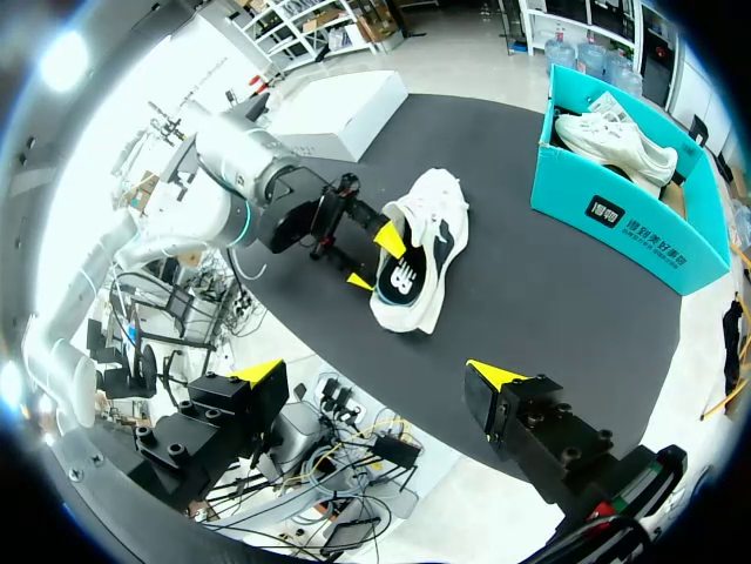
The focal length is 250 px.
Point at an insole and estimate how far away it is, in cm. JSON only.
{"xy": [400, 282], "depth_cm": 33.4}
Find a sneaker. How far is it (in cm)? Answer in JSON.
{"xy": [428, 216], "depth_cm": 34.4}
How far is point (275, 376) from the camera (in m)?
0.093
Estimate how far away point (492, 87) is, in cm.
141.8
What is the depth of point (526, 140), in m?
0.400
